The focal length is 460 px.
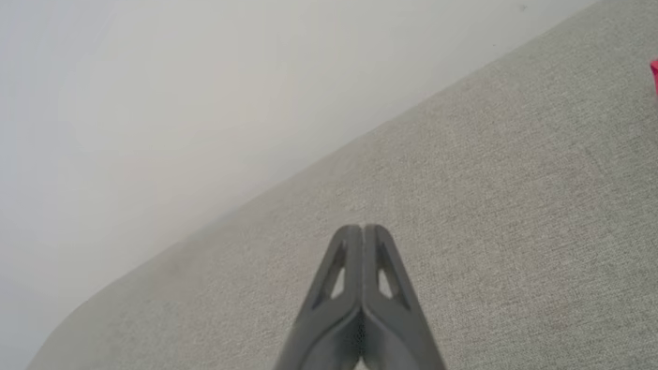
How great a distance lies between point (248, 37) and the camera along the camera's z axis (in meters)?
0.628

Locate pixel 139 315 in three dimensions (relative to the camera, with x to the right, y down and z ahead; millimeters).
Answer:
(-199, 137, 501)

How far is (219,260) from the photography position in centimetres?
46.3

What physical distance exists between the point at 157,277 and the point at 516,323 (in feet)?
1.442

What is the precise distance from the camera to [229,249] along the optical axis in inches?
18.42

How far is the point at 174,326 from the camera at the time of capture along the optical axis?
0.425 m

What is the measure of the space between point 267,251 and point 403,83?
350mm

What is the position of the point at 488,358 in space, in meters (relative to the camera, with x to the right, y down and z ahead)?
(0.075, 0.082, 0.217)

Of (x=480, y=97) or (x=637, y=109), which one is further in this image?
(x=480, y=97)

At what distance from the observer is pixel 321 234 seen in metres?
0.373

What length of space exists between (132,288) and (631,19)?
1.936 ft

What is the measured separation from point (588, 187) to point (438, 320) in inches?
4.26

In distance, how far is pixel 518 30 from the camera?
58.6 centimetres

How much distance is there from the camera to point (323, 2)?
0.593m

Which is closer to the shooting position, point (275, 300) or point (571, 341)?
point (571, 341)

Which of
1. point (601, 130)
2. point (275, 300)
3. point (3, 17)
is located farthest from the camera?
point (3, 17)

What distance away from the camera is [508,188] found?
0.276 meters

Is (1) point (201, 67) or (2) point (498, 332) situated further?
(1) point (201, 67)

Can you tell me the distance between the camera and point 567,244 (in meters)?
0.227

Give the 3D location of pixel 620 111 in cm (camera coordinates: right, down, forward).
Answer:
(17.5, -4.4, 26.2)

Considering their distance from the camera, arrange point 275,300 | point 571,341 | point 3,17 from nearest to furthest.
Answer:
point 571,341 < point 275,300 < point 3,17

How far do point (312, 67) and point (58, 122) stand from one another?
382 mm

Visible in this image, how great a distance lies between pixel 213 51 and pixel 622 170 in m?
0.550
